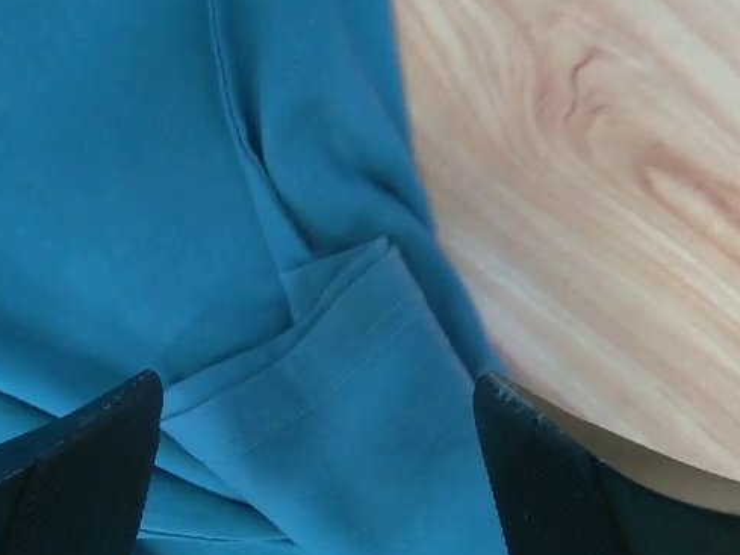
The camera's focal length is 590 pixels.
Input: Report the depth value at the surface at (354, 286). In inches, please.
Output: The camera sees the surface at (354, 286) at a depth of 7.7 in.
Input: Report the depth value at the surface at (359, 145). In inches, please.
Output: The camera sees the surface at (359, 145) at a depth of 7.8 in.
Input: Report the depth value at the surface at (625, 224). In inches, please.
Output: The camera sees the surface at (625, 224) at a depth of 8.9 in.
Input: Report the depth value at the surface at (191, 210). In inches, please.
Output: The camera sees the surface at (191, 210) at a depth of 8.0 in.
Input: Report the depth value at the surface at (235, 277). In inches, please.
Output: The camera sees the surface at (235, 277) at a depth of 8.2 in.
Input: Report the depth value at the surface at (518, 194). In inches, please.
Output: The camera sees the surface at (518, 194) at a depth of 8.8 in.
